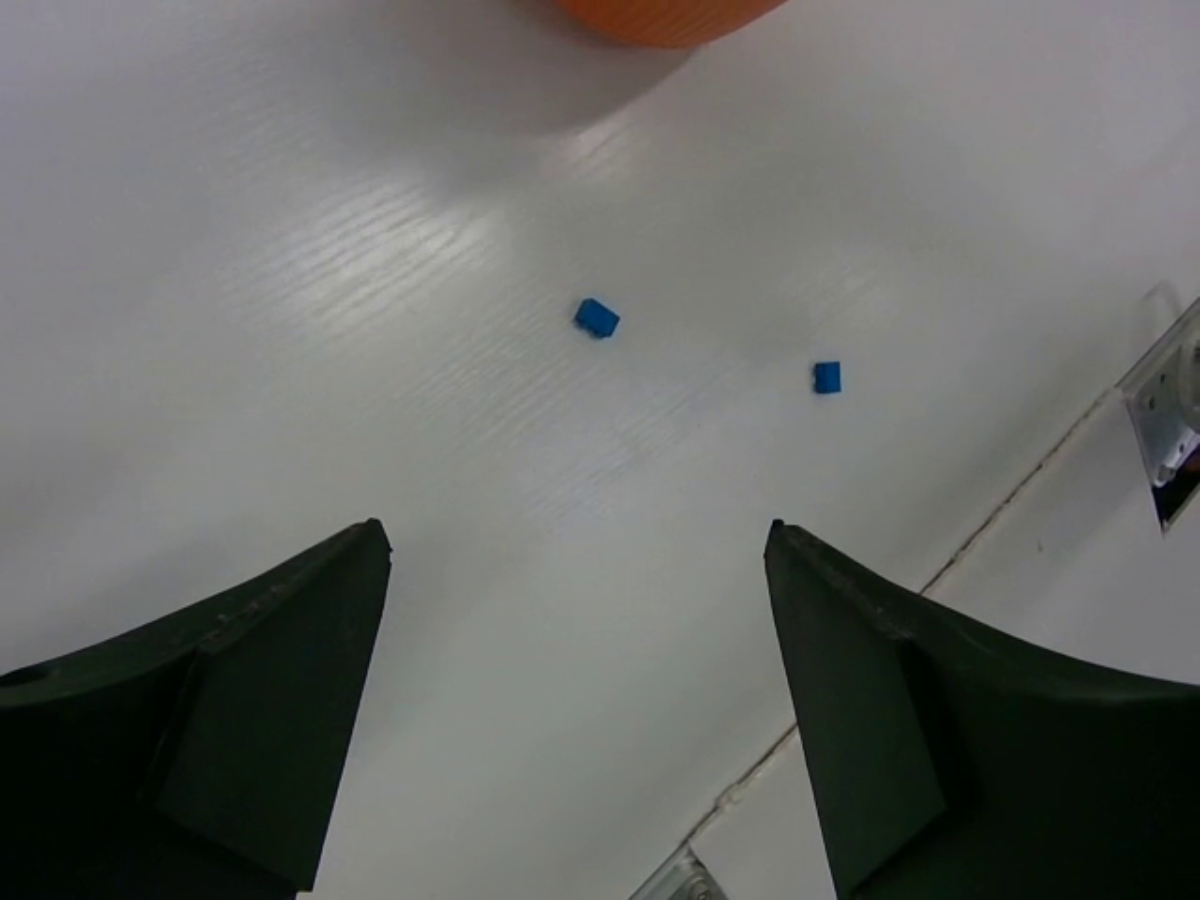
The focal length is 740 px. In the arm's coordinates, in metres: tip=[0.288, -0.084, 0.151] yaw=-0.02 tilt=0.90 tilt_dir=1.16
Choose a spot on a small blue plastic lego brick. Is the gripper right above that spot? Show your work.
Small blue plastic lego brick: at (597, 319)
Spot straight below the gripper: (423, 478)
Offset right in the image ~ 0.073 m
Offset up in the image ~ 0.062 m
Image right, in the arm's axes = (cos(yaw), sin(yaw)) = (cos(-0.02), sin(-0.02)) = (1.000, -0.020)
Image up, in the arm's axes = (-sin(yaw), cos(yaw)) = (0.020, 1.000)
Move = offset right * image right + offset up * image up = 0.073 * (1.000, -0.020) + 0.062 * (0.020, 1.000) = (0.074, 0.061) m
Goal = tip + move = (0.288, -0.084) + (0.074, 0.061) = (0.362, -0.023) m
Distance to move = sqrt(0.074**2 + 0.061**2) = 0.096 m
Lined up (within 0.02 m)? 0.096 >= 0.02, so no
